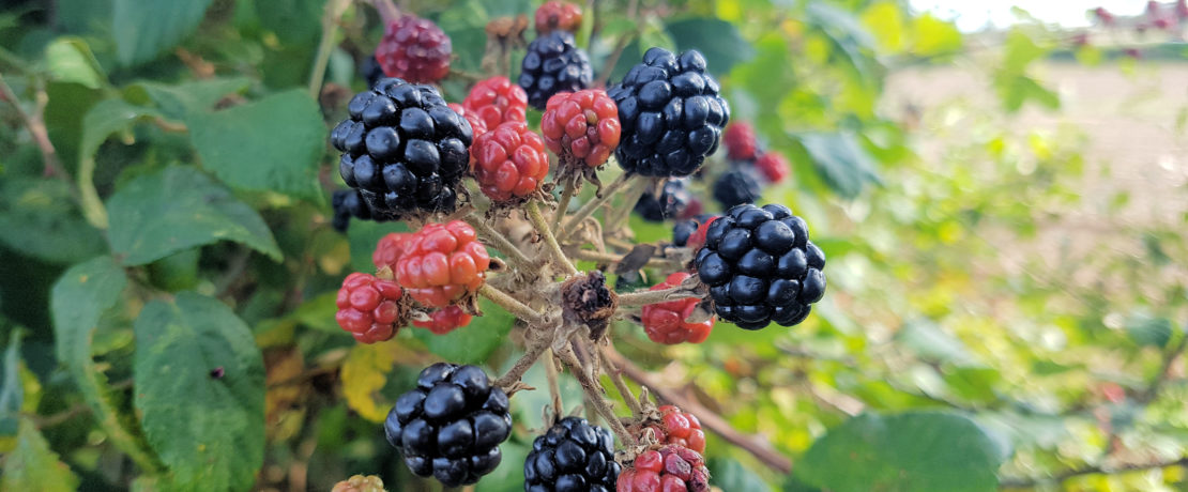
Input: How far does the green leaf @ (x=181, y=216) lie from the point of view of this shot? Use a full sentence.
Output: Measured from the camera, the green leaf @ (x=181, y=216) is 0.158 m away.
Input: Could you estimate how far the bramble stem @ (x=656, y=296) is from the camera? Use a full sentence.
Output: The depth of the bramble stem @ (x=656, y=296) is 0.122 m.
Input: Distance of the blackberry @ (x=402, y=149) from the lens? Use a full sentence.
Output: Along the camera's viewing axis, the blackberry @ (x=402, y=149) is 0.114 m out.
Input: Does the camera see the thorny stem @ (x=595, y=396) from a shorter distance than point (x=54, y=217)? (yes/no)
Output: yes
Input: Which is nearer to the camera, would you say: point (x=279, y=148) or the unripe red blackberry @ (x=442, y=264)? Use a full sentence.
Output: Comparing how far point (x=279, y=148) and the unripe red blackberry @ (x=442, y=264) are from the camera, the nearer is the unripe red blackberry @ (x=442, y=264).
